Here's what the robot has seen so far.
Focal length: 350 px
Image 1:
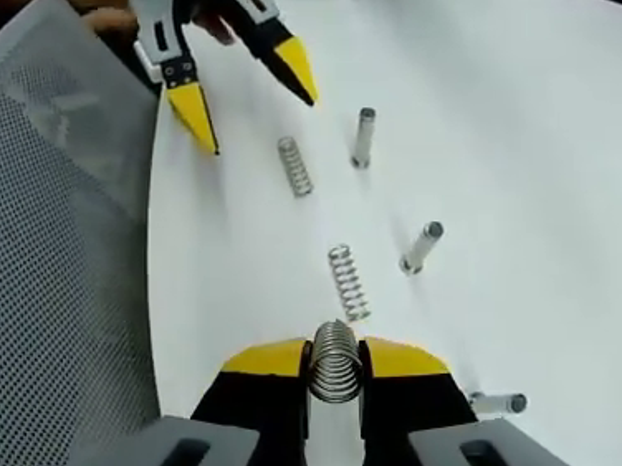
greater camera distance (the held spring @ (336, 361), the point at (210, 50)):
The point at (210, 50).
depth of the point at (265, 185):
10.9in.
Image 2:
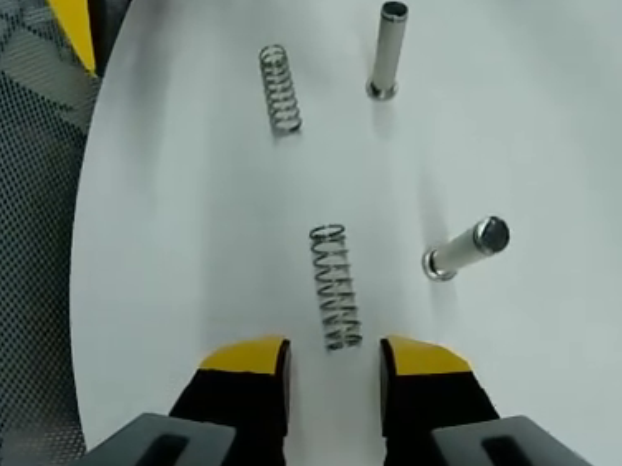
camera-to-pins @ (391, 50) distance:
5.4in.
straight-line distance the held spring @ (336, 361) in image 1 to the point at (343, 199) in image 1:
6.8in.
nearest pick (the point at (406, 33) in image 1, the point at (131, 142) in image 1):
The point at (131, 142) in image 1.
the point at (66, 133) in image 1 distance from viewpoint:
9.2in.
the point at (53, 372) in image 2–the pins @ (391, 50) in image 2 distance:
10.2in.
